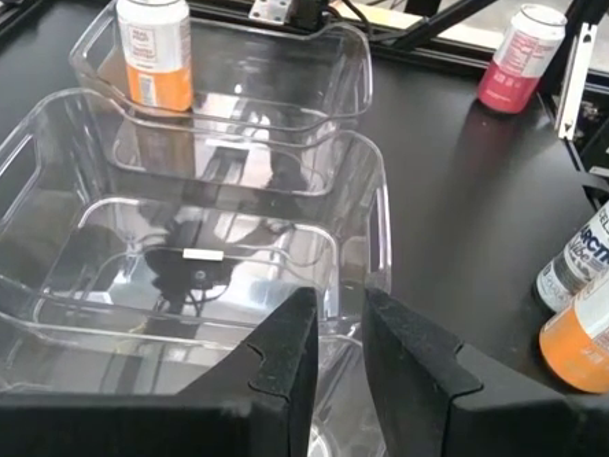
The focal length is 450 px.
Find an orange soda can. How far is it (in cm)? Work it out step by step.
Location: (152, 7)
Opposite edges: (122, 48), (189, 45)
Apparent size = √((189 − 122)² + (48 − 45)²) = 67 px
Physical size ≈ 6.3 cm
Distance = focal length × physical size / apparent size = 450 × 6.3 / 67 = 42.3 cm
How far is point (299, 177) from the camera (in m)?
0.452
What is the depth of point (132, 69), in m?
0.437
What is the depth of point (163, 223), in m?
0.394
